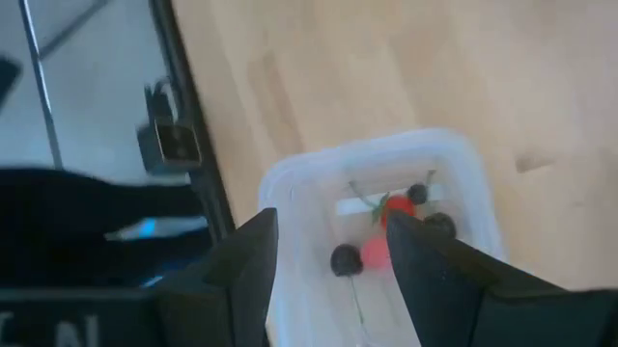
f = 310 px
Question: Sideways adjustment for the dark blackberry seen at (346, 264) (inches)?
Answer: right 0.7

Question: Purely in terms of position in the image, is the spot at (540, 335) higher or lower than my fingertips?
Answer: lower

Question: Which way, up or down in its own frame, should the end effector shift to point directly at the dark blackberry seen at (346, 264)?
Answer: down

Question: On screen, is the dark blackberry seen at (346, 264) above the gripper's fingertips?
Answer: no

